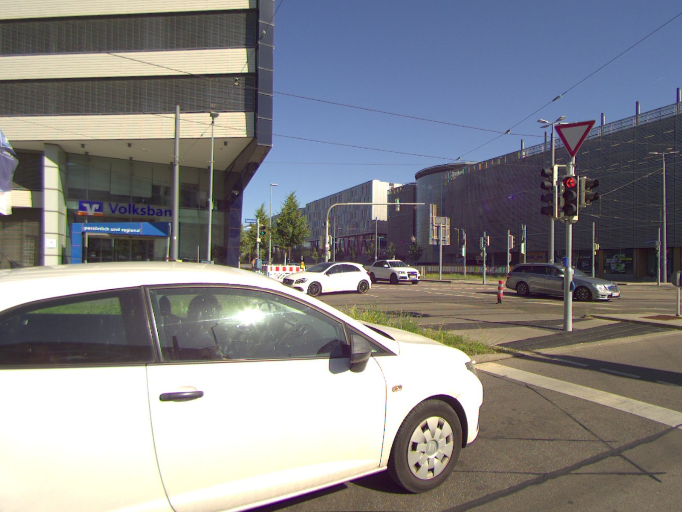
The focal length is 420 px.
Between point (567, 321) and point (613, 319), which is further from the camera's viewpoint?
point (613, 319)

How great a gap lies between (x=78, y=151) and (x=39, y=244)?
22.1 ft

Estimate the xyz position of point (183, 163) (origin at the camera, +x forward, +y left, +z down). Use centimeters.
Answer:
(3327, 1209, -687)

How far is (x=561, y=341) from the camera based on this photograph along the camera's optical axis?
720 centimetres

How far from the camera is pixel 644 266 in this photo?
60.1 m

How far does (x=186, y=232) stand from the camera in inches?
1484

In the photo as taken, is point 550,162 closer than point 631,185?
Yes

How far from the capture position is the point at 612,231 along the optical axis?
62.4 metres

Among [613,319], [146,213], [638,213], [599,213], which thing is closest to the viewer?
[613,319]

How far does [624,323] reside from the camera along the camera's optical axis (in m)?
9.25

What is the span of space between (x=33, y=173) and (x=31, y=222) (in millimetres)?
3271

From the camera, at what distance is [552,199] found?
28.8ft

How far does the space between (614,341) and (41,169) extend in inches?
1263

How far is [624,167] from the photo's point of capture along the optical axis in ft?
243

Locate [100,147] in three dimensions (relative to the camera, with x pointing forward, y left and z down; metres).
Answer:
(29.30, 16.08, -6.97)

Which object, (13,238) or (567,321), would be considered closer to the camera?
(567,321)

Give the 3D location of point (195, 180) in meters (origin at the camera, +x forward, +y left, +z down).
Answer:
(33.80, 11.41, -5.68)

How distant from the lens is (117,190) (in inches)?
1239

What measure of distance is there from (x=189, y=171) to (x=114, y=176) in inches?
202

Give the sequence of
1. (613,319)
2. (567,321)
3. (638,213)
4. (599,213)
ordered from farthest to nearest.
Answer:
1. (599,213)
2. (638,213)
3. (613,319)
4. (567,321)

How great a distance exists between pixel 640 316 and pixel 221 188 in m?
30.7

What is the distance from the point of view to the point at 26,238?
30.3m

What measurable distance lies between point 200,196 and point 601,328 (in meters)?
35.0
